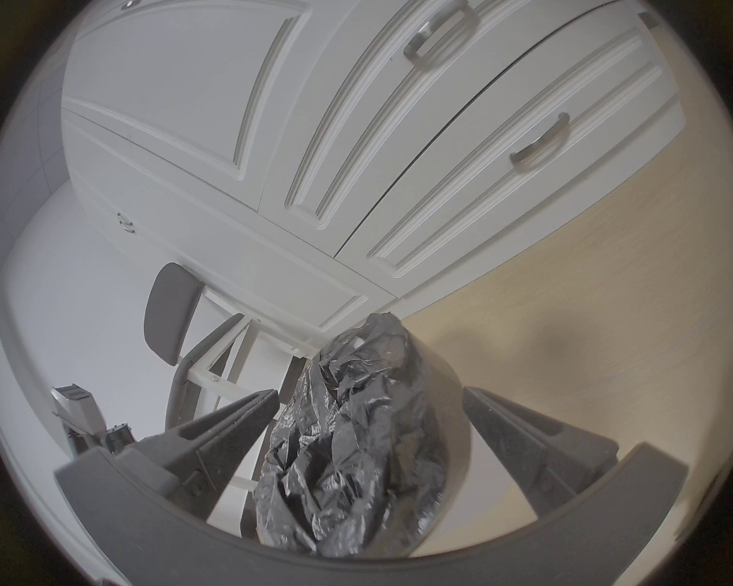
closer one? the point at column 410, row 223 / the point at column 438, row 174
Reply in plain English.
The point at column 438, row 174 sits closer.

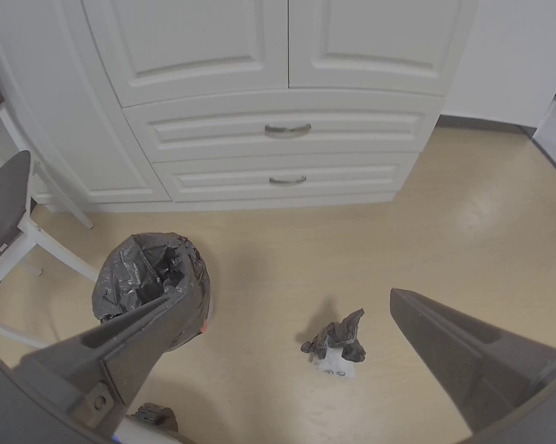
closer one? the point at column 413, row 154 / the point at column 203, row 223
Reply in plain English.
The point at column 413, row 154 sits closer.

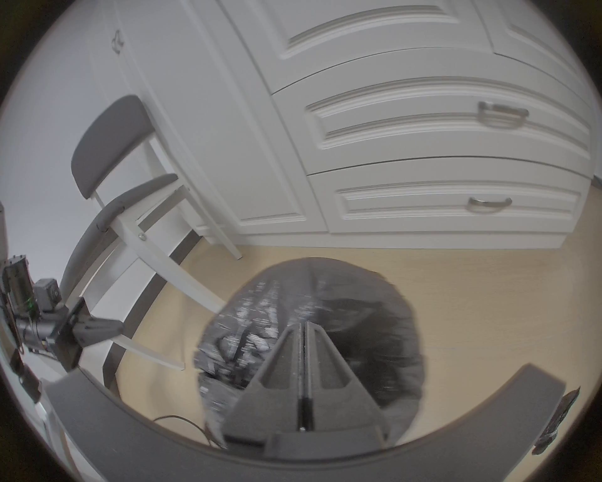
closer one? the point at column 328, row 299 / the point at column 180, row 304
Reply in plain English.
The point at column 328, row 299 sits closer.

